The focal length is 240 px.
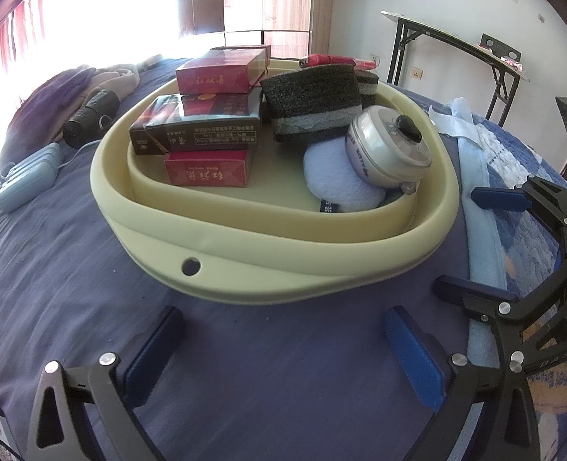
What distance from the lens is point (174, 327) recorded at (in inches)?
3.86

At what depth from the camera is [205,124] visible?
13.0 cm

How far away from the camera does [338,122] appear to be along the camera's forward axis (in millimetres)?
138

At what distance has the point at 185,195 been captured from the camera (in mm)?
111

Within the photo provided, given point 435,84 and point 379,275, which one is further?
point 435,84

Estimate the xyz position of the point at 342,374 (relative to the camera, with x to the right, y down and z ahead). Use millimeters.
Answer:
(30, 73, 101)

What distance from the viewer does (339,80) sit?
13.0cm

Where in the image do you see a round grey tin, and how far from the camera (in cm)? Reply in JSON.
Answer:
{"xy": [388, 149], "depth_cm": 10.7}

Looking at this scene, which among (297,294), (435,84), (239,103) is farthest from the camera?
(435,84)

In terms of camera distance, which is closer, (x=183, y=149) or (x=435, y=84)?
(x=183, y=149)

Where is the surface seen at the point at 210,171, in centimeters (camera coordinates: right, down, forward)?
(-4.9, -4.0, 14.9)

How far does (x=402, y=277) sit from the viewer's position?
13.8 cm

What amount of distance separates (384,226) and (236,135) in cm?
10.2

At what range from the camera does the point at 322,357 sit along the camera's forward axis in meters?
0.107

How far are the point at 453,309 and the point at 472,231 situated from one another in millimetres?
89

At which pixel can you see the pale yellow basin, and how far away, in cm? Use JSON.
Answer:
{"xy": [270, 254], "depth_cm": 8.9}

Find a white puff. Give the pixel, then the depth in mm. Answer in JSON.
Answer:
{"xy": [340, 180], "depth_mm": 138}

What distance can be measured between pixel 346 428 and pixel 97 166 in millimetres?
211

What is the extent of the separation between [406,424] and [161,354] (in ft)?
0.423

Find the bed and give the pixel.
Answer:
(74, 288)

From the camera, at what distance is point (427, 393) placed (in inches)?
2.33

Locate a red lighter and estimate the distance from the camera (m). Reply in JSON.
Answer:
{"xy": [324, 59], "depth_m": 0.135}
